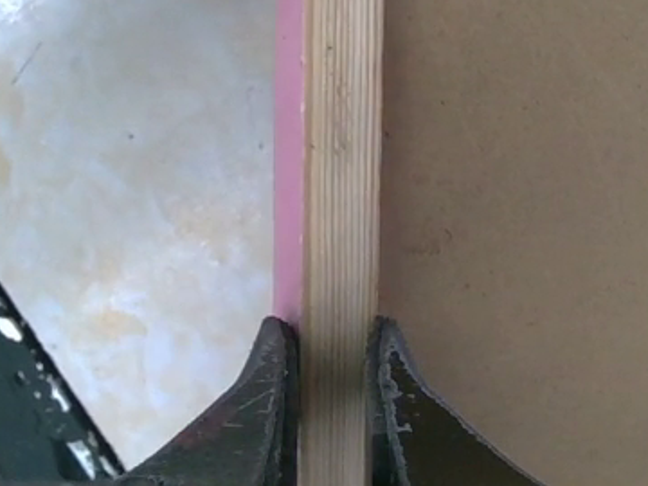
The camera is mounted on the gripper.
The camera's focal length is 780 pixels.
the spot at (249, 292) further than 160 mm from cam
Yes or no? -> yes
closest to cam between the spot at (279, 465) and the spot at (153, 231)? -> the spot at (279, 465)
For this image, is the spot at (355, 272) less than 80 mm away from the camera? Yes or no? -> no
How much distance separates the camera from the spot at (216, 85)? -> approximately 296 mm
Please tell me the depth of the spot at (170, 369) as seen from the camera. -> approximately 313 mm
